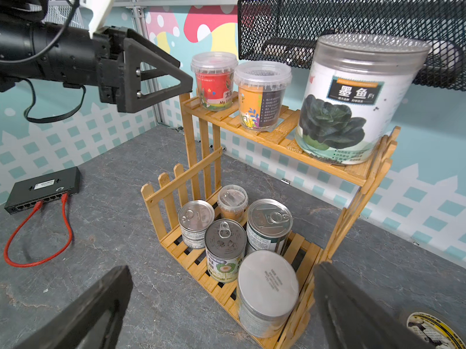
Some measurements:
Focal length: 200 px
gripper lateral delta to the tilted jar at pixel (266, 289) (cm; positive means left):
-6.1
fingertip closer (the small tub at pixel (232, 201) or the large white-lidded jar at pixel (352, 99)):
large white-lidded jar
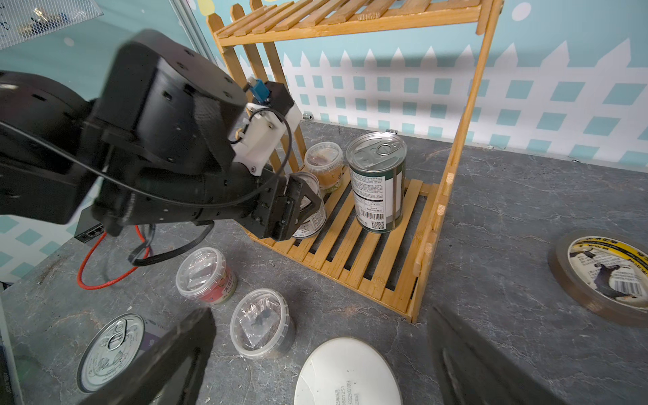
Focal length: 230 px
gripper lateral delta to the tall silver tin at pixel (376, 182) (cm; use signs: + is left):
-7.0
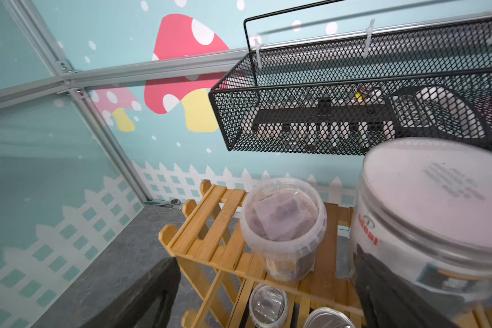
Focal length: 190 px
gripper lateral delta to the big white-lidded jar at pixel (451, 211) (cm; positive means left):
-8.9
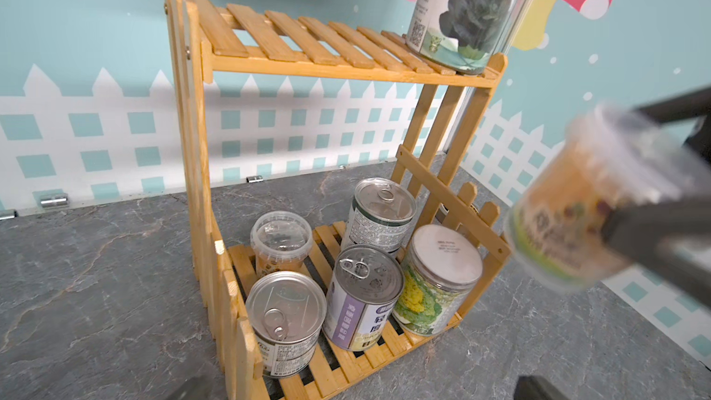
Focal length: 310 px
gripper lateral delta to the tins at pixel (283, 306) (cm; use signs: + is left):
+7.2
